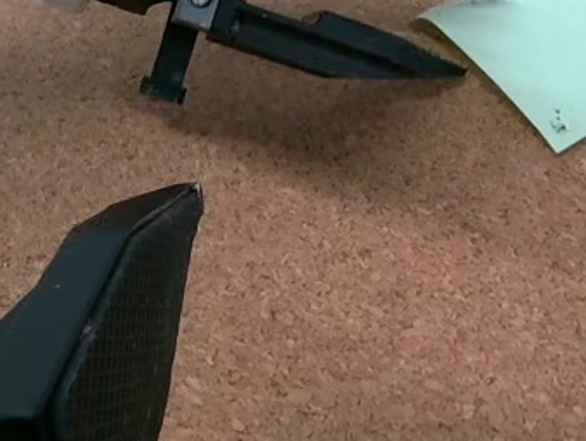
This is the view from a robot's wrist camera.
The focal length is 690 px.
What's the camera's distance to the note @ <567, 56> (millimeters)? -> 200 millimeters.
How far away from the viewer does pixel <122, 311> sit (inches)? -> 2.9 inches.
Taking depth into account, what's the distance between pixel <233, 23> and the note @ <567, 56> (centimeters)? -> 10.4 centimeters.
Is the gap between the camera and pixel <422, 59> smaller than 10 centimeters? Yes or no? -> No.
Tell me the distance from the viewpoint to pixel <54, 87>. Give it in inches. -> 8.8 inches.
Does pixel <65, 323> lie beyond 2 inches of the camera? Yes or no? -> Yes.
